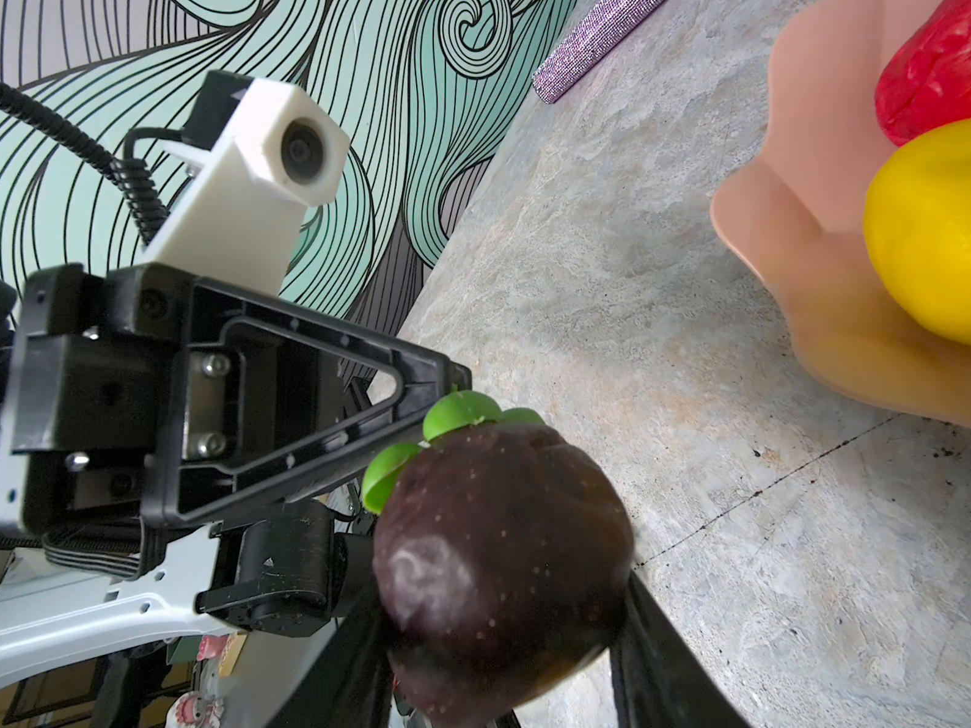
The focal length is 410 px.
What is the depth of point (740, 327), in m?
0.246
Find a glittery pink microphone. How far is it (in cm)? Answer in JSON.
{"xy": [585, 47], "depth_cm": 42.5}
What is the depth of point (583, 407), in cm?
31.0
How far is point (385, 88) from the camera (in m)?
0.508
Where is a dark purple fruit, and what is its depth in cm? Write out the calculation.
Location: (504, 531)
Edges: (392, 621), (616, 493)
Size in pixels = √((616 - 392)² + (621 - 493)²) = 258 px
Physical size ≈ 4.7 cm
Distance from the camera = focal length × physical size / size in pixels = 410 × 4.7 / 258 = 7.5 cm
